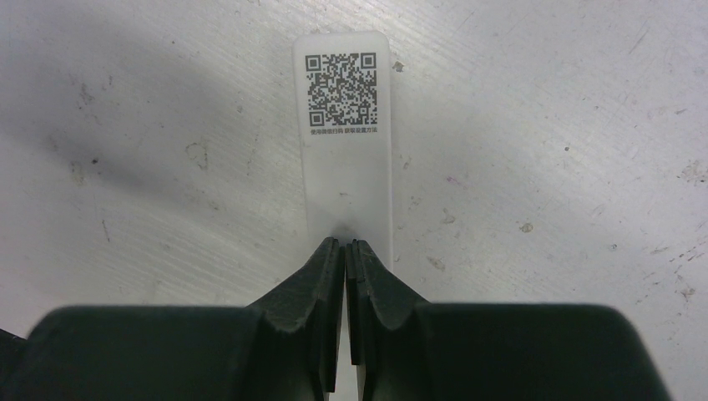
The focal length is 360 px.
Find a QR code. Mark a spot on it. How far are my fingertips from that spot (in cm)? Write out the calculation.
Where the fingertips would meet: at (343, 244), depth ≈ 14.9 cm
QR code: at (340, 73), depth ≈ 13.0 cm
Ahead = object depth - fingertip depth = 13.0 - 14.9 = -1.9 cm
Right of the fingertips ≈ -0.1 cm
Down from the fingertips ≈ -6.4 cm
Straight-line distance = sqrt(ahead^2 + right^2 + down^2) = sqrt((-1.9)^2 + (-0.1)^2 + (-6.4)^2) = 6.7 cm
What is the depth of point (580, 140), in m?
0.155
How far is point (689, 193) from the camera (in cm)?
16.1
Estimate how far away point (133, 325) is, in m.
0.032
